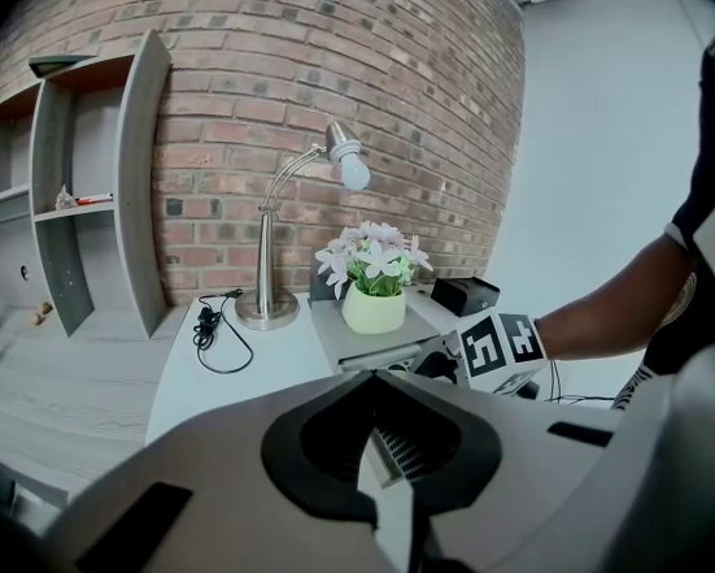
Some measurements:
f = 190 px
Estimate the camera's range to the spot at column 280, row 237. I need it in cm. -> Somewhere near 48.7 cm.
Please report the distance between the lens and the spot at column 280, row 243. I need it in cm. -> The camera is 49.5 cm from the spot at column 280, row 243.
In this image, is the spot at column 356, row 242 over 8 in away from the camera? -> Yes.
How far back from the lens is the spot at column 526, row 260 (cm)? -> 79.6 cm from the camera.
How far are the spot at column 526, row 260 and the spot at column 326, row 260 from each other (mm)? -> Looks like 1011 mm.
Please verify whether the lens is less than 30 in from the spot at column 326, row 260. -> Yes.
